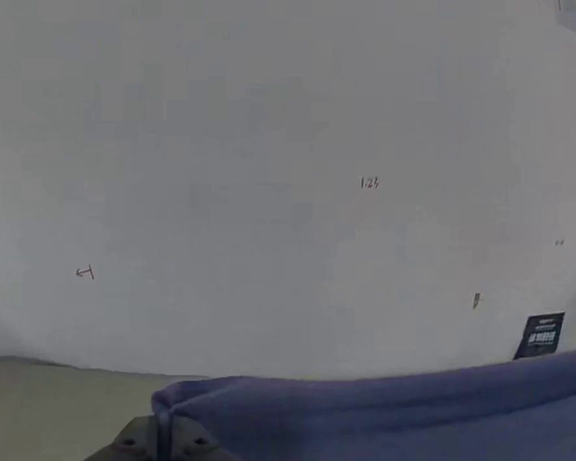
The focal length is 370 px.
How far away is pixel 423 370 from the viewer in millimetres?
939

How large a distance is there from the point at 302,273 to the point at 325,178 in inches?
8.24

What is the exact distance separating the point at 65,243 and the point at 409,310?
2.743 feet

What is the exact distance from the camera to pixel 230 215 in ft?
2.489

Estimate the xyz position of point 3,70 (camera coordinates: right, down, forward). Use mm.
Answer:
(-586, -383, 593)

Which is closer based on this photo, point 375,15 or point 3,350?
point 375,15

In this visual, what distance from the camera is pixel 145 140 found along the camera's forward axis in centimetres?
69.2

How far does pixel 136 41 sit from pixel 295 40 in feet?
1.016

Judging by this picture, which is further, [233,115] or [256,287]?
[256,287]

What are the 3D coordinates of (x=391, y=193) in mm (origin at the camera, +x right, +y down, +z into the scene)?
(225, -79, 786)

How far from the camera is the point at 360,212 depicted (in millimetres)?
791

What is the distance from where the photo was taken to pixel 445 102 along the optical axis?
742mm

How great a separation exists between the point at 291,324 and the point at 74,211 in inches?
22.16

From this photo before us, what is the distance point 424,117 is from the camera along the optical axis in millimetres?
746

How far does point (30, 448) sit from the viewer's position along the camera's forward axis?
516 millimetres

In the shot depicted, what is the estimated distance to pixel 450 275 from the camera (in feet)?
2.835

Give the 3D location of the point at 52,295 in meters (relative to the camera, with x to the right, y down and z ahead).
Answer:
(-0.574, 0.158, 0.766)

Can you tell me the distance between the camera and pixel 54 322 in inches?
31.01

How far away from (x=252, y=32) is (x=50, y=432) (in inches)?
36.24

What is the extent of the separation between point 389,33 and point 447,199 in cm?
36.6
